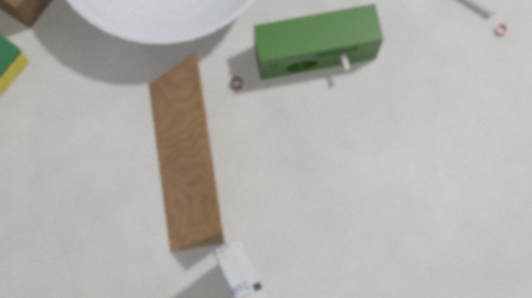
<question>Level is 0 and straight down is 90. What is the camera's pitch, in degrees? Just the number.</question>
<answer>78</answer>
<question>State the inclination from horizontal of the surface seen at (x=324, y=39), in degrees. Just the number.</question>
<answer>1</answer>
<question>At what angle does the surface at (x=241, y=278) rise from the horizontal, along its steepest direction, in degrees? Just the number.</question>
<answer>0</answer>
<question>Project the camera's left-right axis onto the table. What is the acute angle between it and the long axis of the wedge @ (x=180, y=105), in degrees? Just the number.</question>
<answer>81</answer>
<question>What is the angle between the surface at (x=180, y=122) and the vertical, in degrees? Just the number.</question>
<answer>32</answer>
